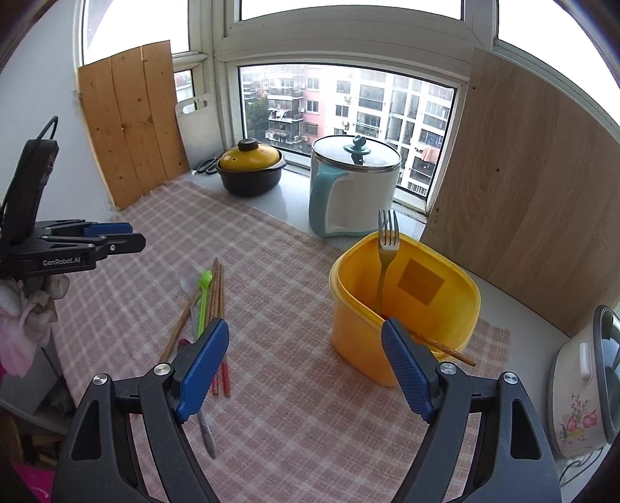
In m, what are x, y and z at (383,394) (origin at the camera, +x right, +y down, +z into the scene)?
(0.099, 0.174, 0.254)

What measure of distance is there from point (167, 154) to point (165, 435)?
74.2 centimetres

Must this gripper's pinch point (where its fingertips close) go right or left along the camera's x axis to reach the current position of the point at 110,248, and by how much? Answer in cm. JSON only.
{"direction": "left", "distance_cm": 17.1}

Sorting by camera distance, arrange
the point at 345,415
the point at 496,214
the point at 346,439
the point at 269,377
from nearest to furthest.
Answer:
the point at 346,439, the point at 345,415, the point at 269,377, the point at 496,214

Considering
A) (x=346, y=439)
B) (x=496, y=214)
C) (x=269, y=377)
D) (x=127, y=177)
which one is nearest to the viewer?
(x=346, y=439)

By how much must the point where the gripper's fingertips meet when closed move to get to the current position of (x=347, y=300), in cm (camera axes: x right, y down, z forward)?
(3.4, -0.1, 6.3)

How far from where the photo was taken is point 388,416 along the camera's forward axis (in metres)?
0.233

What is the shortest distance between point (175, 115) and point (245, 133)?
27.3cm

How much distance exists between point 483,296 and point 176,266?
58.1cm

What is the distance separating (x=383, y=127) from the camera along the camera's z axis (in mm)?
488

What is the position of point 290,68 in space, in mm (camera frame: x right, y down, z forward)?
(-42, -515, 500)

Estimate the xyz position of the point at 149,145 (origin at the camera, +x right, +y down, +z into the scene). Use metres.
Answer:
(-0.439, -0.315, 0.512)

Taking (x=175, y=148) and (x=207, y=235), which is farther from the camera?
(x=175, y=148)

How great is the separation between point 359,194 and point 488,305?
321 millimetres

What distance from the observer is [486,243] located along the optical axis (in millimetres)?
354

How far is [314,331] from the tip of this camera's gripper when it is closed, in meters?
0.202

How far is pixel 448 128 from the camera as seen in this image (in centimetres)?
37.6

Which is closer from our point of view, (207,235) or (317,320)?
(317,320)

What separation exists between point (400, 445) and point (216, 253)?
422 millimetres

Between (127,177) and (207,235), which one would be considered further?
(127,177)

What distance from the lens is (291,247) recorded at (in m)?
0.432

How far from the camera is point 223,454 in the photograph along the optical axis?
195 millimetres

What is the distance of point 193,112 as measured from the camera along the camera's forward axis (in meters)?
0.570

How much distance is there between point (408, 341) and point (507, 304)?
44.2 cm

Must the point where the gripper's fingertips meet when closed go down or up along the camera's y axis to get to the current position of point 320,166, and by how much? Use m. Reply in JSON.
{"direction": "up", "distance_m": 0.183}

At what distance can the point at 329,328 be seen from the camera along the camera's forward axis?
323mm

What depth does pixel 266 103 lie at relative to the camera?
24.53 inches
